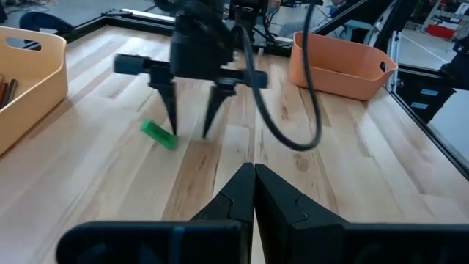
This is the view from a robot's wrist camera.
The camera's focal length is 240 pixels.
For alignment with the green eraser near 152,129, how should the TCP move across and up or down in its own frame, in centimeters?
You'd move 11.7 cm left and 4.1 cm down.
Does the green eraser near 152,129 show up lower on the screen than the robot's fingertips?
No.
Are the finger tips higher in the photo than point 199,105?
No.
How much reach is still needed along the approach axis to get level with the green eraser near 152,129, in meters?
0.186 m or so.
